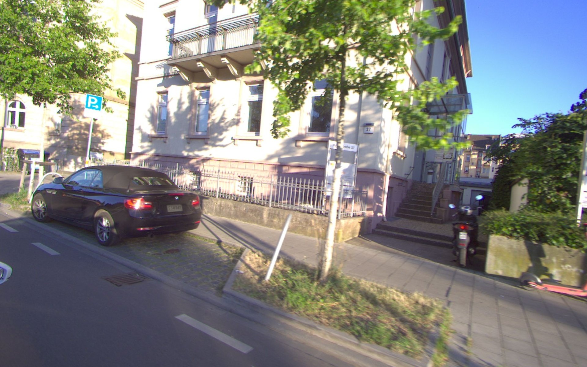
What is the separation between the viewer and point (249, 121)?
12.1 metres

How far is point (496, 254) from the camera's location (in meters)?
5.48

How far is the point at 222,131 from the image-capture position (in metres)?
12.1

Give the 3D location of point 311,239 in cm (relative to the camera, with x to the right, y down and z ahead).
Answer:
(41, 112, 737)

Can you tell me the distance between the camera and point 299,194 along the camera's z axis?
10.2m

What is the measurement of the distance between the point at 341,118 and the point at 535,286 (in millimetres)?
4095

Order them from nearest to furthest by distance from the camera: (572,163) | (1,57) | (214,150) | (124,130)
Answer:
(572,163)
(1,57)
(214,150)
(124,130)

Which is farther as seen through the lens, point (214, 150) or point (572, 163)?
point (214, 150)

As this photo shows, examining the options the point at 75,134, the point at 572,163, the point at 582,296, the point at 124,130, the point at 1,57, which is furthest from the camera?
the point at 124,130

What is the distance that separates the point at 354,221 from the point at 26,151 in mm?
19910

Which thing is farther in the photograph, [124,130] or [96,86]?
[124,130]

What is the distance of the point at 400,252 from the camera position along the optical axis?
693 cm

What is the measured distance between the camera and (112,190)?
5610 millimetres

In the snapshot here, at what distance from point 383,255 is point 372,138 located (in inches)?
143

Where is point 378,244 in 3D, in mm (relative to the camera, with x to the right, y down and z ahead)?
(2094, 1267, 7499)

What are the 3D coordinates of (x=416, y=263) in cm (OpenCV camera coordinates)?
(244, 138, 603)

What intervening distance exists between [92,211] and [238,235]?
9.65 feet

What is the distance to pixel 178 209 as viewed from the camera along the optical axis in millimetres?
5933

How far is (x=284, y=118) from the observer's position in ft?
12.6

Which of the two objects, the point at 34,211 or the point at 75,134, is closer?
the point at 34,211

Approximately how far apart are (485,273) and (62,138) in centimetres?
2450

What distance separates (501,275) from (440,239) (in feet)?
8.82

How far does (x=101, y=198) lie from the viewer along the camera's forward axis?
5.47 m
